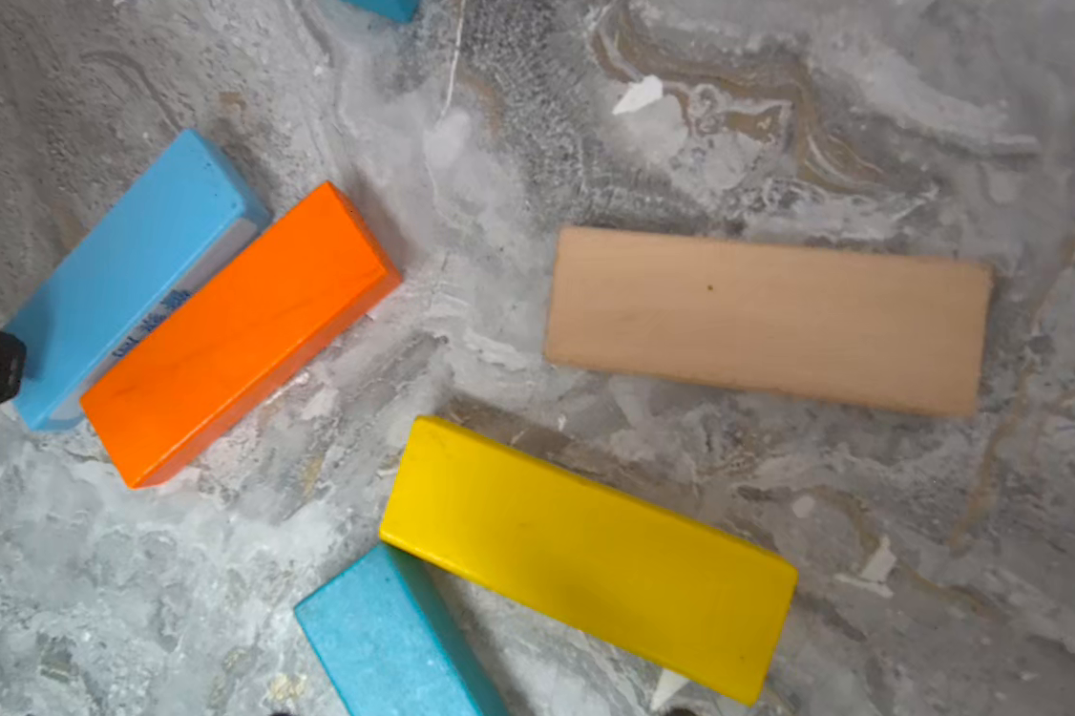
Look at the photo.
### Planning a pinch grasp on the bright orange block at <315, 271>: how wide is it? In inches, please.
1.2 inches

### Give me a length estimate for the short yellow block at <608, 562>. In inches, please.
3.6 inches

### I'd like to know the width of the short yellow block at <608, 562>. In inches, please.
1.2 inches

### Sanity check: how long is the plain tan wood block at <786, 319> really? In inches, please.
3.5 inches

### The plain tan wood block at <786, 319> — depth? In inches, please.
5.5 inches

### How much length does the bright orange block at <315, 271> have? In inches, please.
3.5 inches

